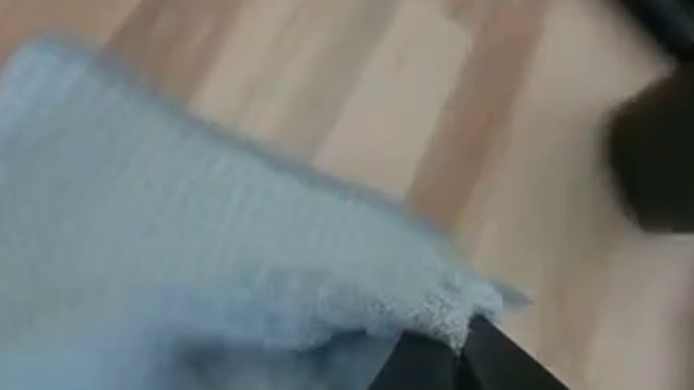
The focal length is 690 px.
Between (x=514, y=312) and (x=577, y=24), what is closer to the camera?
(x=514, y=312)

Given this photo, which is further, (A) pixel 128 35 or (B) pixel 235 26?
(B) pixel 235 26

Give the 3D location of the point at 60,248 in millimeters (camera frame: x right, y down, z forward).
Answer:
(-88, 17, 214)

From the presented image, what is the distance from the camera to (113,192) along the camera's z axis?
0.23 metres

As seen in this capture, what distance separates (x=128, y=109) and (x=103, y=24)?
0.112ft

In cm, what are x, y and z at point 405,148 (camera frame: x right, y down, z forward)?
(2.6, -2.1, 31.0)

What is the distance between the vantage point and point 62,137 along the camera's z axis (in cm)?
22.6

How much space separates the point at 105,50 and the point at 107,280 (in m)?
0.08

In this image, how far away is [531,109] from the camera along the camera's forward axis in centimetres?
36.4

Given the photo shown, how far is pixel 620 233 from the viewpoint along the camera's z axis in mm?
380

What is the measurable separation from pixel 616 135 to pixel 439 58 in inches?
4.70

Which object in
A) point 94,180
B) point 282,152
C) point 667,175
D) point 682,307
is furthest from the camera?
point 682,307

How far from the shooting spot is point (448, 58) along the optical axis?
33.9cm

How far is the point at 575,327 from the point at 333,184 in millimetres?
152

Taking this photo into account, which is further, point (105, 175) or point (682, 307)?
point (682, 307)

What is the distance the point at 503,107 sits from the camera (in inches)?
13.89

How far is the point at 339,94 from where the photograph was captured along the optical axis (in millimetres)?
297

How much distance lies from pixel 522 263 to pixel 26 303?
0.22 m

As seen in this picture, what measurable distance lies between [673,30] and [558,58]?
4.22 inches

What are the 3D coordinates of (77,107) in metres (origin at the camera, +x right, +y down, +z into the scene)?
(-0.089, -0.029, 0.232)

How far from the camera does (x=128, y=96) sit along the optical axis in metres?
0.24

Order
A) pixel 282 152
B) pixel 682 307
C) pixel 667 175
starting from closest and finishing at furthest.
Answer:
pixel 282 152 < pixel 667 175 < pixel 682 307

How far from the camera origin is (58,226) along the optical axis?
0.22m
